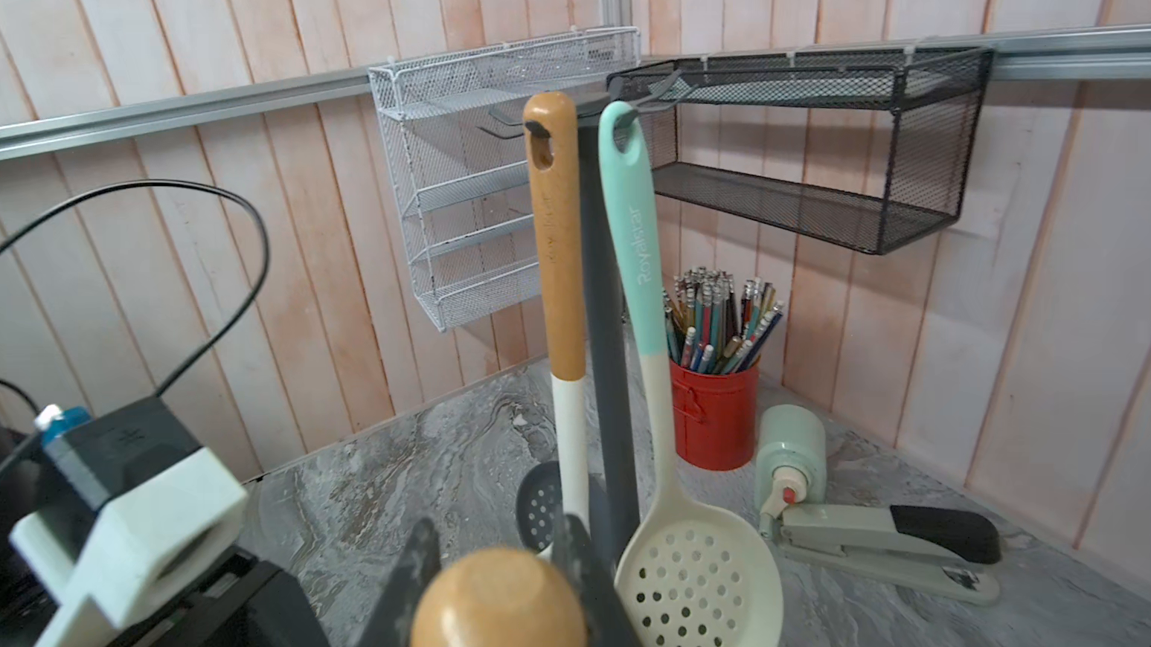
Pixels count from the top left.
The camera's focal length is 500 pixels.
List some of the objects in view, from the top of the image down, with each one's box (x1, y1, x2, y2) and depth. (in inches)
- wooden handled utensil: [523, 92, 590, 529], 7.7 in
- light green bottle: [755, 405, 827, 532], 17.6 in

